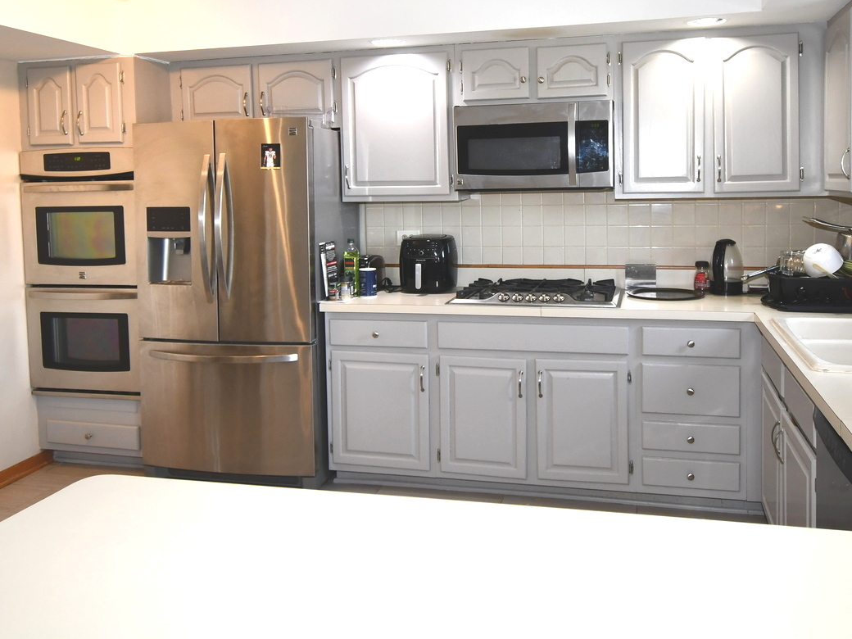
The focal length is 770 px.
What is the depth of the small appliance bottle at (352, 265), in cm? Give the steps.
Opposite edges: (354, 240), (352, 287)
Actual size ≈ 24.3 cm
Size in the image = √((354 − 352)² + (287 − 240)²) = 47 px
Depth = focal length × actual size ÷ size in the image = 770 × 24.3 ÷ 47 = 398.1 cm
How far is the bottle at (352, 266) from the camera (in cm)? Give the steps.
Opposite edges: (354, 240), (353, 293)
Actual size ≈ 27.0 cm
Size in the image = √((354 − 353)² + (293 − 240)²) = 53 px
Depth = focal length × actual size ÷ size in the image = 770 × 27.0 ÷ 53 = 392.3 cm
